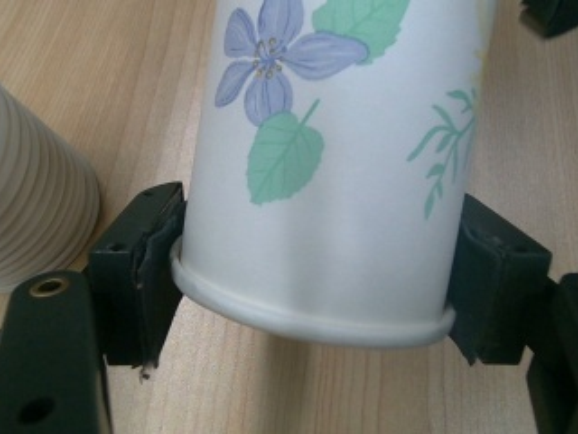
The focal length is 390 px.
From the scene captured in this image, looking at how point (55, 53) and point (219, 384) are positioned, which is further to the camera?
point (55, 53)

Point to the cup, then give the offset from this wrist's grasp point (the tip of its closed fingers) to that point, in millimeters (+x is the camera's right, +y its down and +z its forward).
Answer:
(326, 163), offset (-1, -9, -59)

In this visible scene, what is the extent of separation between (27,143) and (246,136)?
111 mm

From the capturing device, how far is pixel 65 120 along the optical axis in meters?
0.189

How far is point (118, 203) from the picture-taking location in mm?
173

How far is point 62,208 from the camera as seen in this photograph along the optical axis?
0.485 feet

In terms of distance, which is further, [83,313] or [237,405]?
[237,405]

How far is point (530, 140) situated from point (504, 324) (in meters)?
0.143

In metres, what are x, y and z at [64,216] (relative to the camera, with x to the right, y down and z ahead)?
(-0.087, 0.000, 0.149)

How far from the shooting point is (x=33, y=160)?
13.1cm

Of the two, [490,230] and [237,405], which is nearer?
[490,230]

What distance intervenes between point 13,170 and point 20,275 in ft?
0.152

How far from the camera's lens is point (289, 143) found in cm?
5.3

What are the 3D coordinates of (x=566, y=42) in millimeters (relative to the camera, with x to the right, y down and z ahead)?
(134, -85, 193)

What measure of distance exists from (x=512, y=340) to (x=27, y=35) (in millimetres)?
258

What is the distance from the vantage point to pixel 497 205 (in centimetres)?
16.7

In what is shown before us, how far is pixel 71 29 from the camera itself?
20.8cm

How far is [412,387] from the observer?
145 millimetres
